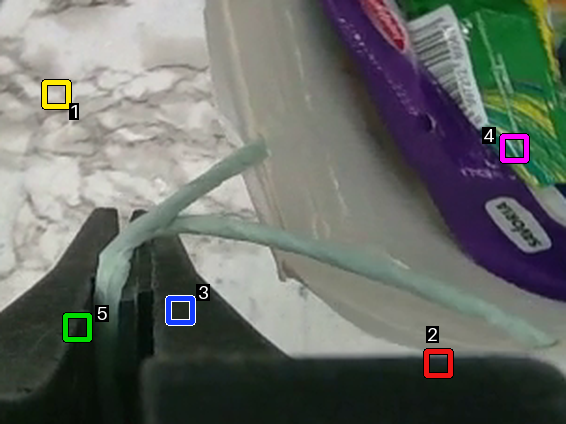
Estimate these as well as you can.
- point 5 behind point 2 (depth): 0.048 m
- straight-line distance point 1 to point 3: 0.383 m
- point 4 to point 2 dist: 0.193 m
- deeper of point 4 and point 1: point 1
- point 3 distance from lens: 0.092 m
